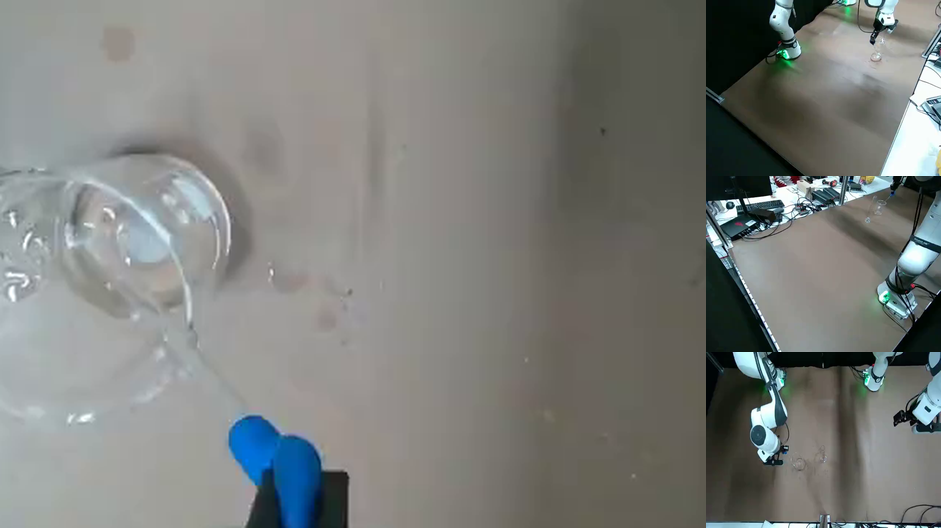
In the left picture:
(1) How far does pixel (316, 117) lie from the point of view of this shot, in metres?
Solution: 0.322 metres.
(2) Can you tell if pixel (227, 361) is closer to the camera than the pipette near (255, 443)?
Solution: Nope.
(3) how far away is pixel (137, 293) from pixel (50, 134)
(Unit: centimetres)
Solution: 9.1 centimetres.
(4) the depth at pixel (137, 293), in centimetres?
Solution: 33.9 centimetres.
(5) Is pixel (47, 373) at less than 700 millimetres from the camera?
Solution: Yep.
